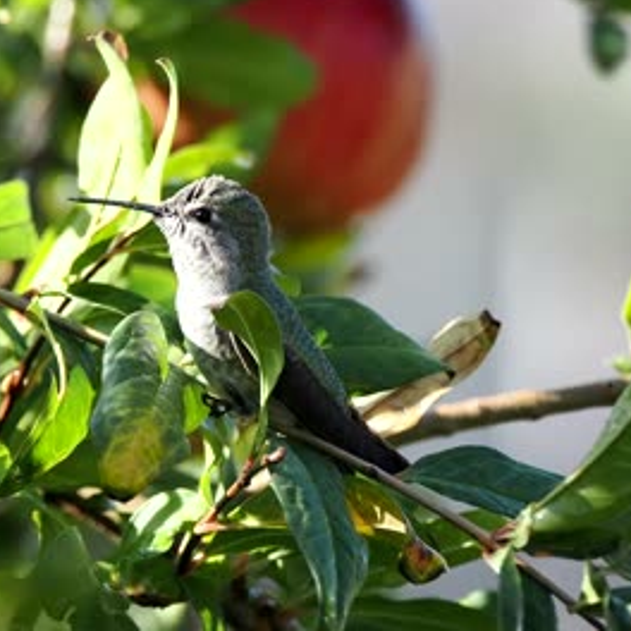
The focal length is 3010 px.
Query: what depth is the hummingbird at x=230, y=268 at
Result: Close to 723 millimetres.
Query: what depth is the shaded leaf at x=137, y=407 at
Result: Close to 594 millimetres.
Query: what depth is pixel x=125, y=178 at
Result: Close to 712 millimetres.
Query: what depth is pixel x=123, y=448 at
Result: Close to 589 millimetres.
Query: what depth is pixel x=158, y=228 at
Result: Close to 717 millimetres.
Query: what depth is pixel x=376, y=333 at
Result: Close to 685 millimetres.
